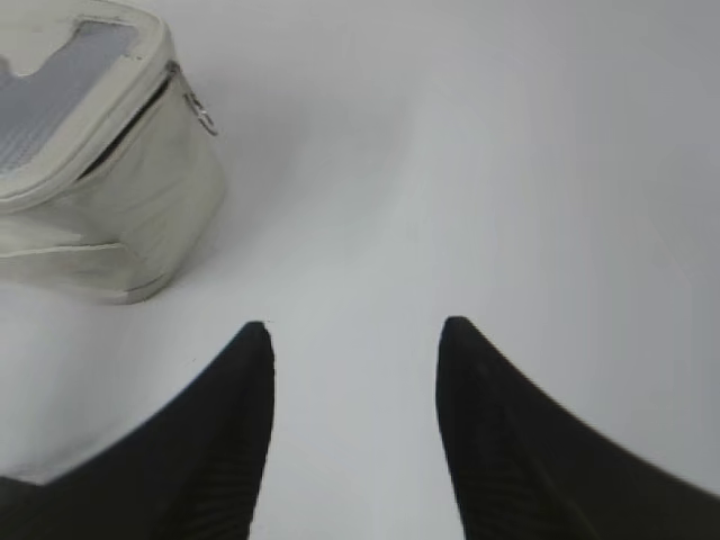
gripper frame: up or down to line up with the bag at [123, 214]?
down
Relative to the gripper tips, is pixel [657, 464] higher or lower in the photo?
lower
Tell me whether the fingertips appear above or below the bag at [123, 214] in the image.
below
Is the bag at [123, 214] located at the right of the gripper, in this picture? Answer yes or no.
no
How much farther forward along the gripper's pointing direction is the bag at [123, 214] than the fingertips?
19.4 centimetres
